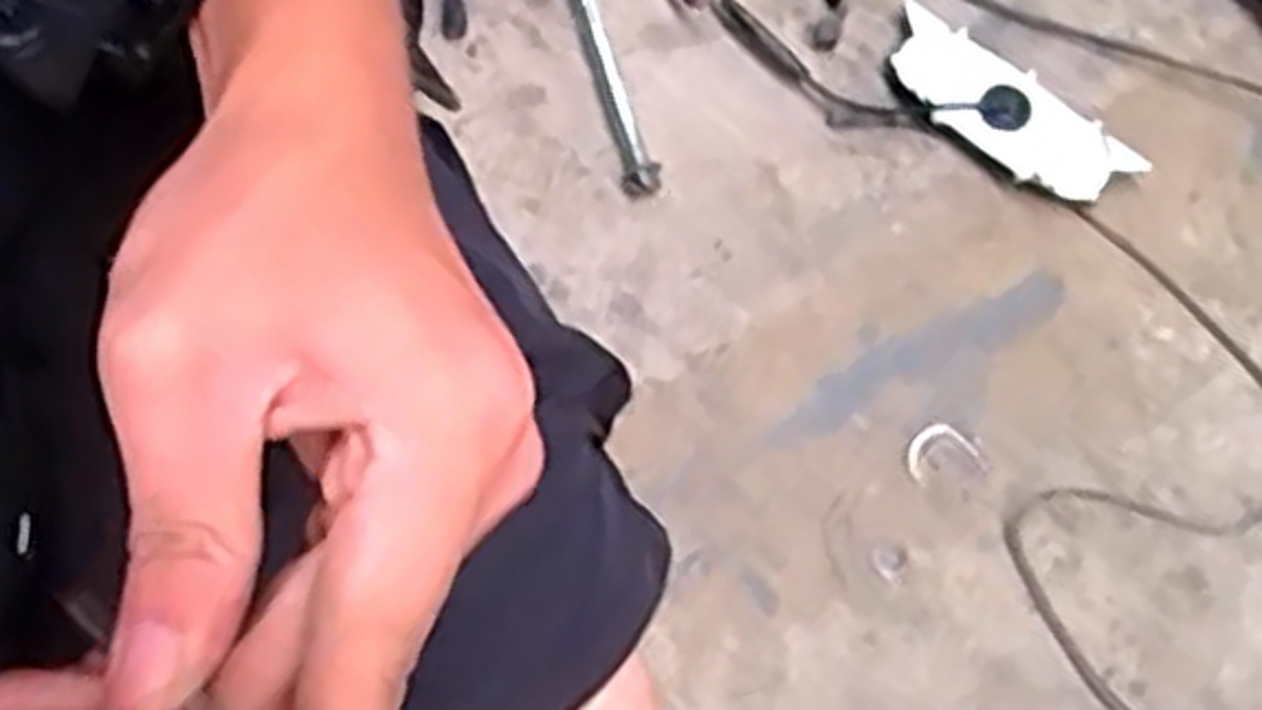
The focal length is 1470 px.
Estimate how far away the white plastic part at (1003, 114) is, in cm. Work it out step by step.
Edges: (902, 6), (1141, 175)
True span ≈ 15.8 cm
Span in pixels = √((1141 - 902)² + (175 - 6)²) = 293 px
Distance = focal length × true span / span in pixels = 1470 × 15.8 / 293 = 79.3 cm
